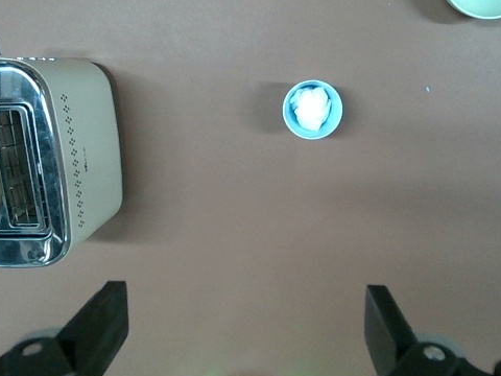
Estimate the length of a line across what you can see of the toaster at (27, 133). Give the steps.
True size: about 25.6 cm
Edge pixels: (18, 58), (43, 265)
Apparent size = sqrt((43 - 18)^2 + (265 - 58)^2) = 209 px
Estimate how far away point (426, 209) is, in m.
0.630
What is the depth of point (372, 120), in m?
0.607
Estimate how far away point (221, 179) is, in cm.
64.0
